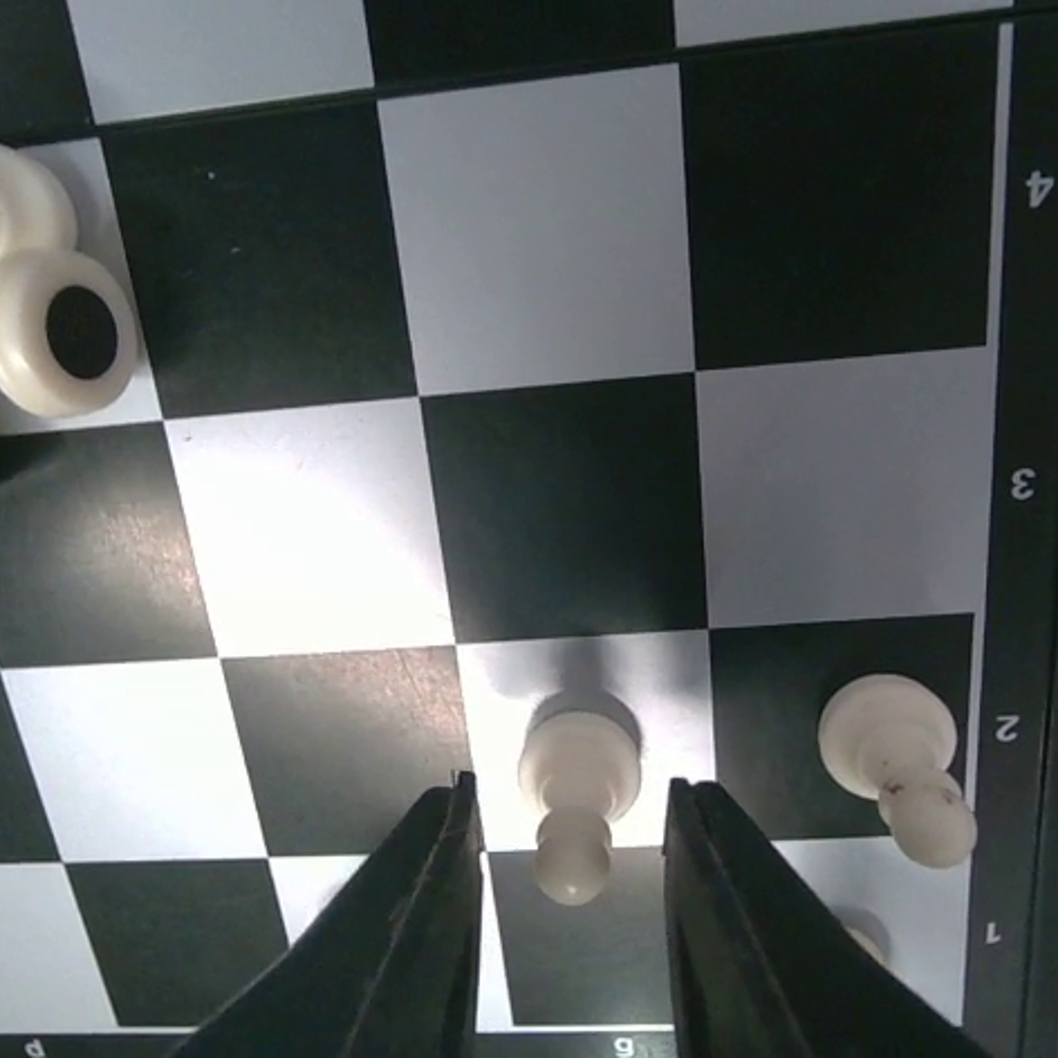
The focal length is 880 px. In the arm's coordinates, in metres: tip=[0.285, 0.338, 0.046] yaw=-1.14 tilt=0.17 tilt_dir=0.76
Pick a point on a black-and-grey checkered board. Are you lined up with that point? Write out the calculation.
Black-and-grey checkered board: at (579, 341)
Spot straight below the gripper: (572, 827)
Error right in the image ≈ 0.001 m
Error up in the image ≈ 0.050 m
Image right, in the arm's axes = (cos(yaw), sin(yaw)) = (cos(-1.14), sin(-1.14)) = (0.418, -0.909)
Image up, in the arm's axes = (-sin(yaw), cos(yaw)) = (0.909, 0.418)
Move = error right × image right + error up × image up = 0.001 × (0.418, -0.909) + 0.050 × (0.909, 0.418) = (0.046, 0.020) m
Goal = tip + move = (0.285, 0.338) + (0.046, 0.020) = (0.331, 0.358) m
Length of the move = √(0.046² + 0.020²) = 0.050 m
Lined up (within 0.02 m)? 0.050 ≥ 0.02, so no
